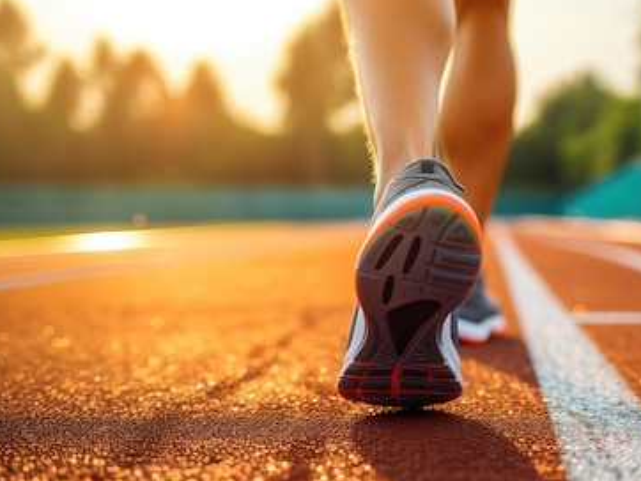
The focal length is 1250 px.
The true width of the running shoe near <411, 292> is 9 centimetres.
